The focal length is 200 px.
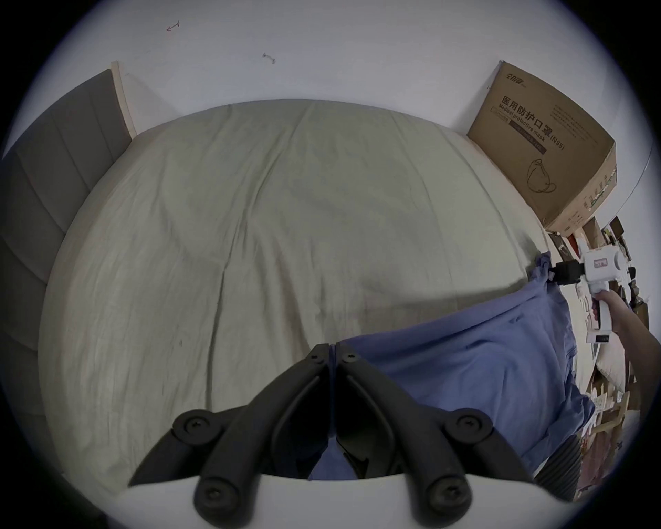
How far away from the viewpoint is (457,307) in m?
0.207

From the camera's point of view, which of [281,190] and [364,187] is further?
[364,187]

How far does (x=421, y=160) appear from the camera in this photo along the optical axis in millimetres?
377

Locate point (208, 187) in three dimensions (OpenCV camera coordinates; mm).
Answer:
(-191, -121, 251)

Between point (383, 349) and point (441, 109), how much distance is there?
980 mm

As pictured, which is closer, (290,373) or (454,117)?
(290,373)

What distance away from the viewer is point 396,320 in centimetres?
19.1

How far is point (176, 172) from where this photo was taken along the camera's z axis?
267mm

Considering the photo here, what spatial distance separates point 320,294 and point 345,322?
38 mm

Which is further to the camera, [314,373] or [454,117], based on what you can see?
[454,117]

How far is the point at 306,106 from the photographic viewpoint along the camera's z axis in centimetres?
47.6

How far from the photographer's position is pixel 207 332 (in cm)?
15.8

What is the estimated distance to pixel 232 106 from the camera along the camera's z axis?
45.8 centimetres

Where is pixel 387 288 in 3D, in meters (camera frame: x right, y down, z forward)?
(0.062, 0.025, 0.208)

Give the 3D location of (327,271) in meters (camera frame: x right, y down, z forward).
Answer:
(-0.004, 0.007, 0.208)

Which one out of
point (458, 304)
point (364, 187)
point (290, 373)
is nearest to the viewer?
point (290, 373)

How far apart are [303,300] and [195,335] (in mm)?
116

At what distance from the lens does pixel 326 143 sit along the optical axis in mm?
348

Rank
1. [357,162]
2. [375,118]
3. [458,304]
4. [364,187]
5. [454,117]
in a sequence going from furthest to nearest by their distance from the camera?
[454,117] > [375,118] > [357,162] > [364,187] > [458,304]

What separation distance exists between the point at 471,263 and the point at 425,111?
773mm

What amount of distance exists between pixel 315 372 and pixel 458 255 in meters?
0.266

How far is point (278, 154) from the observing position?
30.9cm

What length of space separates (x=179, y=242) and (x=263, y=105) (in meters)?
0.541
